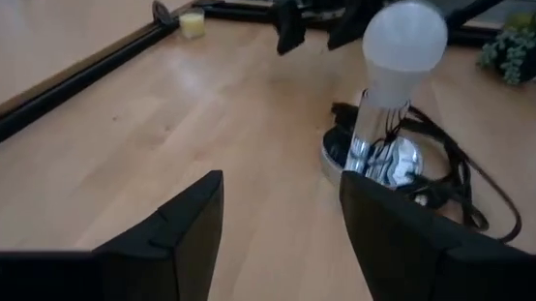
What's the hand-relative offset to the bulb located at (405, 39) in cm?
right by 10.6 centimeters, up by 3.9 centimeters, forward by 15.0 centimeters
